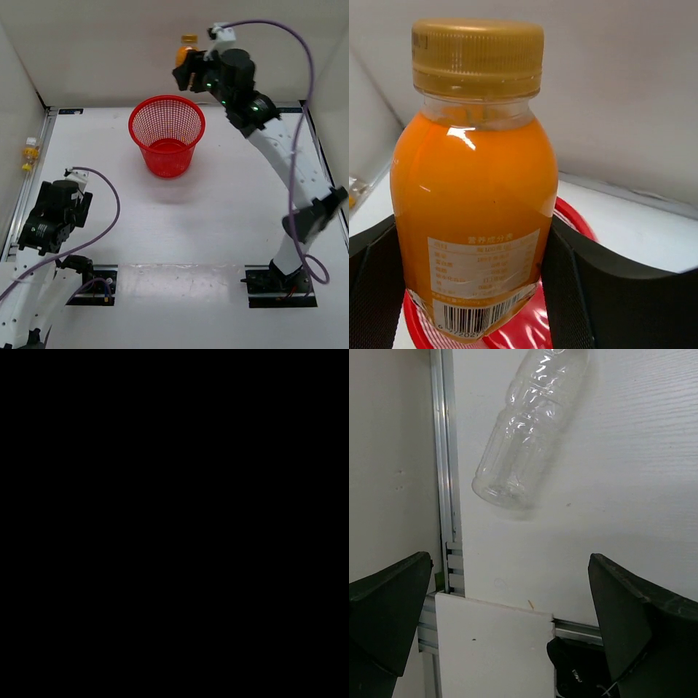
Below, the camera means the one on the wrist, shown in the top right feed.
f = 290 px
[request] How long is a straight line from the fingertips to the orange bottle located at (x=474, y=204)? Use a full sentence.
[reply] The gap between the jaw tips and the orange bottle located at (x=474, y=204) is about 2.4 in.
